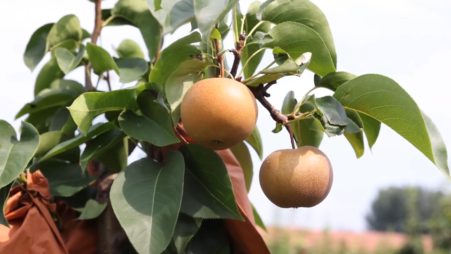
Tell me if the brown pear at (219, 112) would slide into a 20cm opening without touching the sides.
yes

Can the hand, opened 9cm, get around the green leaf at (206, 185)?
yes

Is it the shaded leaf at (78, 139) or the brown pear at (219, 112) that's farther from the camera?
Of the shaded leaf at (78, 139) and the brown pear at (219, 112), the one farther from the camera is the shaded leaf.

